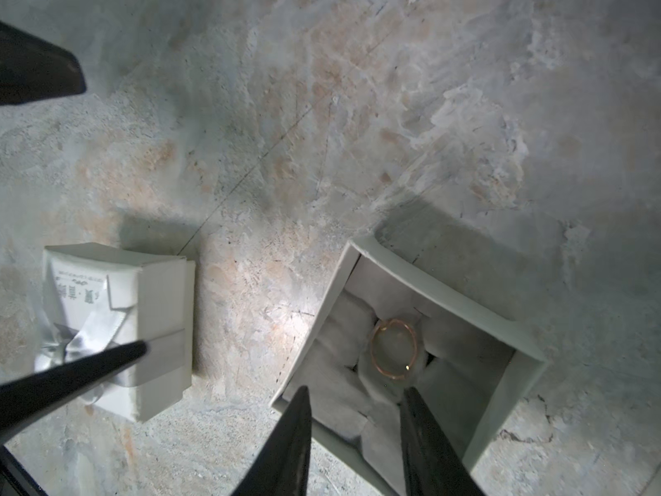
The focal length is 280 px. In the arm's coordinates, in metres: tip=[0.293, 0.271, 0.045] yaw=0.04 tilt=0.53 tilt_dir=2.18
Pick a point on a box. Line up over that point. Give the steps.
Box: at (491, 370)
Going straight down, the gripper lands at: (366, 377)
Error right in the image ~ 0.046 m
Error up in the image ~ 0.007 m
Image right, in the arm's axes = (cos(yaw), sin(yaw)) = (cos(0.04), sin(0.04)) = (0.999, 0.040)
Image up, in the arm's axes = (-sin(yaw), cos(yaw)) = (-0.040, 0.999)
Move = error right * image right + error up * image up = 0.046 * (0.999, 0.040) + 0.007 * (-0.040, 0.999) = (0.046, 0.009) m
Target = tip + move = (0.293, 0.271) + (0.046, 0.009) = (0.339, 0.280) m
Distance to move = sqrt(0.046**2 + 0.009**2) = 0.047 m
Lined up to begin with (within 0.02 m)? 0.047 >= 0.02, so no
